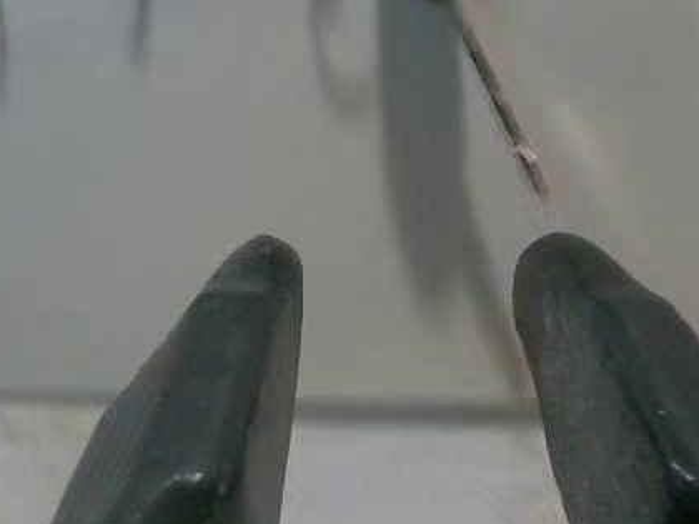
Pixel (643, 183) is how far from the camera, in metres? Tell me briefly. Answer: 0.140 m from the camera.
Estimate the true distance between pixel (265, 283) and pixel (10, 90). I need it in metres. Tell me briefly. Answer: Straight line: 0.168 m.
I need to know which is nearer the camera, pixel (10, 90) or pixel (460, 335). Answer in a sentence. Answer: Pixel (460, 335) is closest.
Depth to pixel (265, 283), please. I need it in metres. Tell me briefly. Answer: Around 0.082 m.
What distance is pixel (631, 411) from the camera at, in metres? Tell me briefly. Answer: Maybe 0.063 m.
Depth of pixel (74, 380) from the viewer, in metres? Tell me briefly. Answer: 0.253 m from the camera.
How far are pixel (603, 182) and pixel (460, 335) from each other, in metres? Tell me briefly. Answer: Just about 0.054 m.
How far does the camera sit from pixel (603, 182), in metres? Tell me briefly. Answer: Somewhere near 0.142 m.
